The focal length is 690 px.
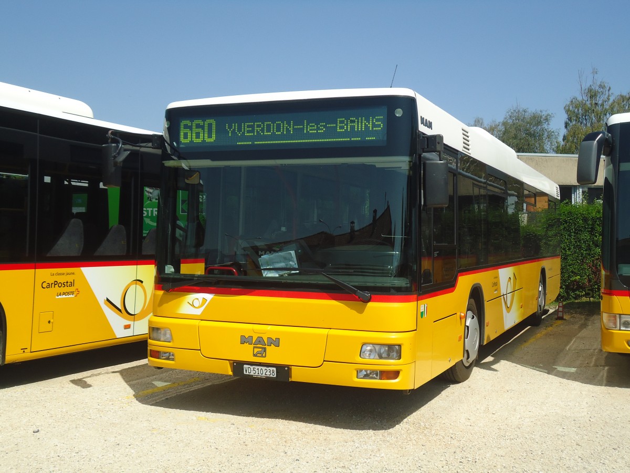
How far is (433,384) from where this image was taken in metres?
8.08

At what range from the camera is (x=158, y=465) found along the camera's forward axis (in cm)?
495

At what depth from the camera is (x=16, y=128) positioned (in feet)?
24.5

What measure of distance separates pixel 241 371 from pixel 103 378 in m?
2.82

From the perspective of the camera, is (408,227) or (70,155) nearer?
(408,227)

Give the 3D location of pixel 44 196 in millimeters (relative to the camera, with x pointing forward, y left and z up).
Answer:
(7750, 3044, 453)

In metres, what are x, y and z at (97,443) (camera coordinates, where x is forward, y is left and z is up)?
(5.50, 1.74, -1.65)

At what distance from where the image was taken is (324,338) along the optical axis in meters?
5.91

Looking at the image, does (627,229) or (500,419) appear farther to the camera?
(627,229)

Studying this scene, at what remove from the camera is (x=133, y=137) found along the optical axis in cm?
921

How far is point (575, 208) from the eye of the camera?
1770 cm

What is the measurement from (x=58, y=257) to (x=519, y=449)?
17.5 feet

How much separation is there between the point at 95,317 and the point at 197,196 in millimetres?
2770

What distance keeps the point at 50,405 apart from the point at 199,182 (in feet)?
8.75

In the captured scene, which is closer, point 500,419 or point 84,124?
point 500,419

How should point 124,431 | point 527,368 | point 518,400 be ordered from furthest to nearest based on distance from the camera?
point 527,368, point 518,400, point 124,431

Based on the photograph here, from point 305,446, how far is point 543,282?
30.0 ft

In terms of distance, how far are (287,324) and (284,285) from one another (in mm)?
342

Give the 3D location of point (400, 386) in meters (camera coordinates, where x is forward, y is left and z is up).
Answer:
(5.79, -0.72, -1.26)

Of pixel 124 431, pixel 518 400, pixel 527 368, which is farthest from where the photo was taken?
pixel 527 368

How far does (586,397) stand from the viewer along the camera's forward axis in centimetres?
744

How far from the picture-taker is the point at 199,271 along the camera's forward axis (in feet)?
21.1

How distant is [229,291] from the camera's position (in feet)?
20.5
